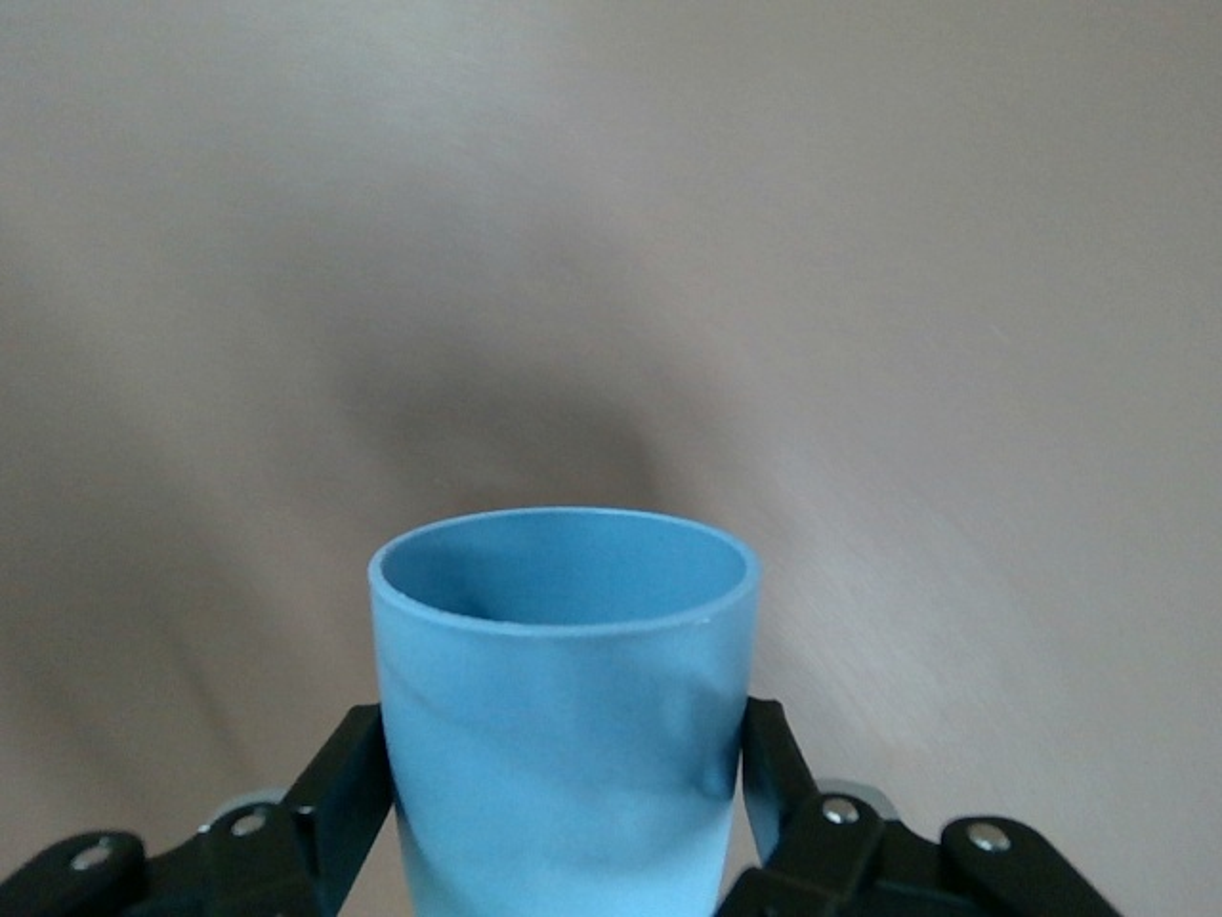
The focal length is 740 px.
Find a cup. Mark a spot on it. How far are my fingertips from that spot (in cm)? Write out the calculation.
Where the fingertips would meet: at (567, 730), depth ≈ 16.4 cm
Cup: at (562, 648), depth ≈ 12.1 cm
Ahead = object depth − fingertip depth = 12.1 − 16.4 = -4.3 cm
Right of the fingertips ≈ 0.2 cm
Down from the fingertips ≈ -2.9 cm
Straight-line distance = √(ahead² + right² + down²) = √((-4.3)² + 0.2² + (-2.9)²) = 5.2 cm
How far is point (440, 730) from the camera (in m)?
0.129
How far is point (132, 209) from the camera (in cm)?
26.6
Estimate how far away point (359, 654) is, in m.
0.254
